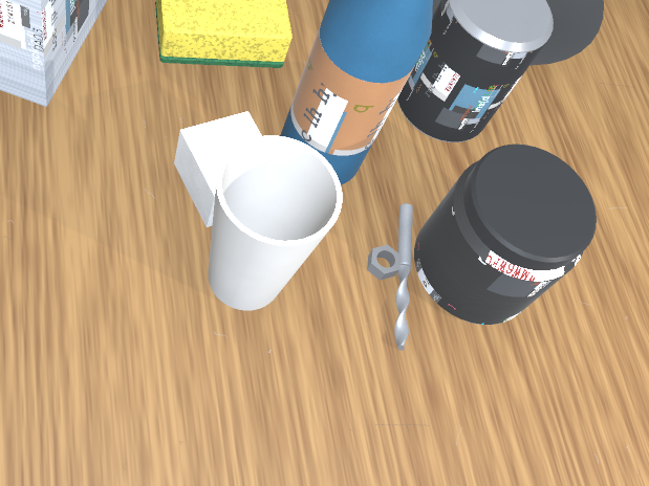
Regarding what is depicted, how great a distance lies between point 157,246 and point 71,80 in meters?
0.136

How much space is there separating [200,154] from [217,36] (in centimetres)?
10.3

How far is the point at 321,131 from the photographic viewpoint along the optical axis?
512mm

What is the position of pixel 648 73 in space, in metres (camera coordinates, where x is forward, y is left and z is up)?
(0.704, -0.277, 0.145)

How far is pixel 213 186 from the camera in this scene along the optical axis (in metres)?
0.496

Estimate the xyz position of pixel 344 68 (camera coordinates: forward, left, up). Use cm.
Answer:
(46.1, -1.1, 9.8)

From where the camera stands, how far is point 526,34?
52.4cm

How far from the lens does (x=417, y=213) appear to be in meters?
0.574

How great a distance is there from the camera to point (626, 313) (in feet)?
1.901

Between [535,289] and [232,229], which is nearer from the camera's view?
[232,229]

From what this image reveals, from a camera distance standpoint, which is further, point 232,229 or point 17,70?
point 17,70

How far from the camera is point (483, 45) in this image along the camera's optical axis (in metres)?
0.518

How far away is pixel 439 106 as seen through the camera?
57.5 cm

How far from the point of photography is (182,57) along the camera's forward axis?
0.574 metres

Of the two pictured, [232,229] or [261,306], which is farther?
[261,306]

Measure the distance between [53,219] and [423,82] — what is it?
0.263 m

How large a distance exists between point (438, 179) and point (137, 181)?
212mm
